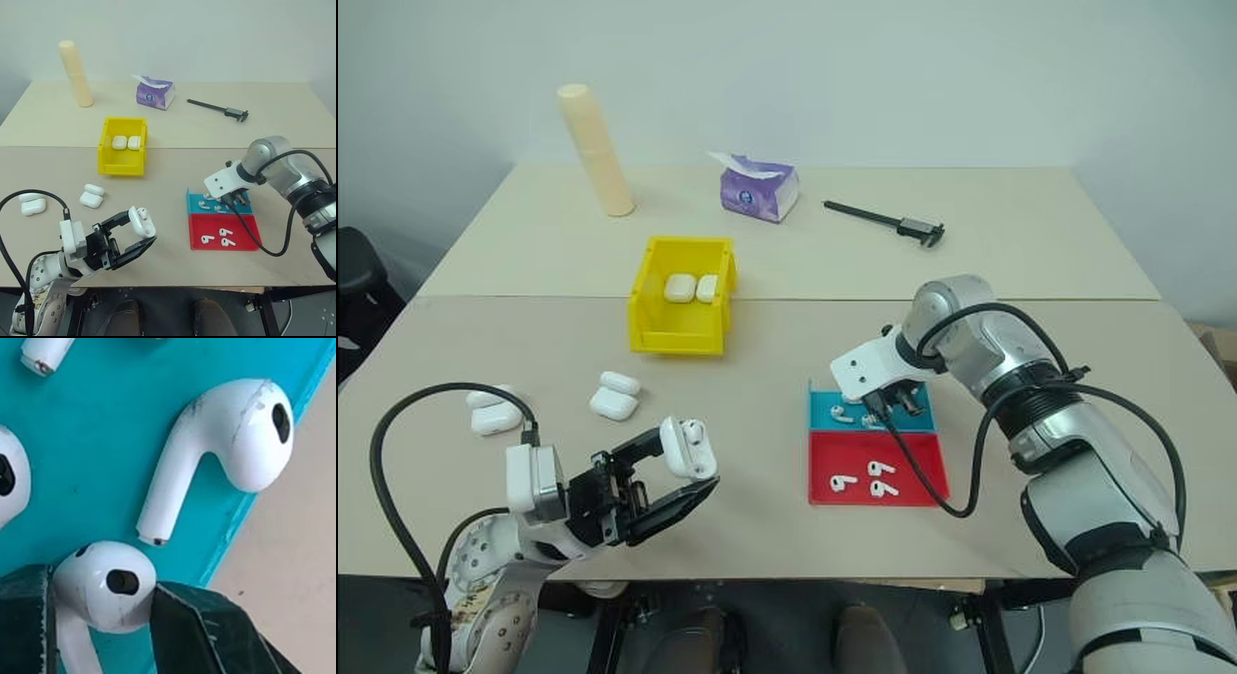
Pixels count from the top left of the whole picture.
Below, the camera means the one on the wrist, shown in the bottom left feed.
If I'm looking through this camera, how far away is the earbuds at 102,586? about 3.6 inches
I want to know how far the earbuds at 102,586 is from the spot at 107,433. about 1.0 inches
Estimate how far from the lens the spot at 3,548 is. about 3.9 inches
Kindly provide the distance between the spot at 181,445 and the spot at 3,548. about 1.3 inches
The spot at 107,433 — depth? about 3.9 inches
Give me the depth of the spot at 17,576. about 3.5 inches
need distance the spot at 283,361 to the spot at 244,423 about 0.7 inches
